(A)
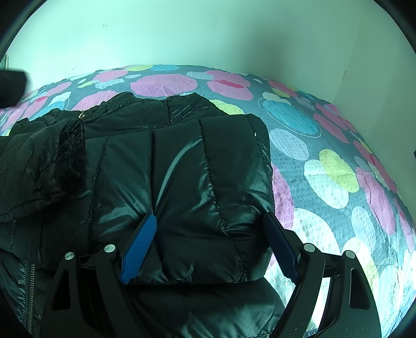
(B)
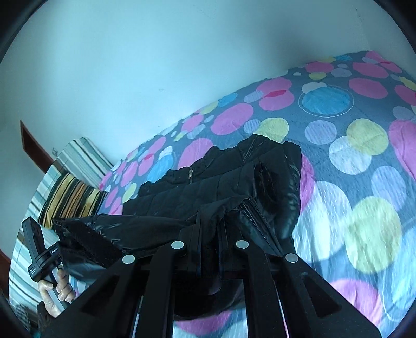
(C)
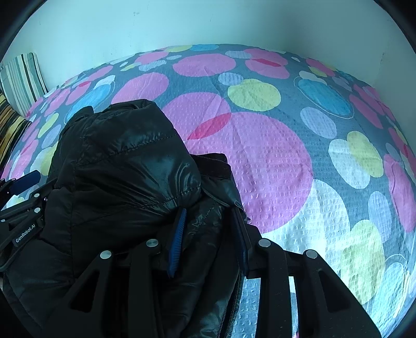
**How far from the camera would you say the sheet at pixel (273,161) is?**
7.1in.

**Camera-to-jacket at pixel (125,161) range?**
3.8in.

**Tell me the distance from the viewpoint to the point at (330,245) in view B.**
6.0in.

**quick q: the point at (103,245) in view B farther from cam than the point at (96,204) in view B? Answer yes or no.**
No.

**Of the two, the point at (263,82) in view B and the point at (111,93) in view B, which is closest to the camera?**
The point at (263,82) in view B.

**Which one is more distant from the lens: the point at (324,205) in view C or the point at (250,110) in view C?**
The point at (250,110) in view C.

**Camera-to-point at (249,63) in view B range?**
21.3in.

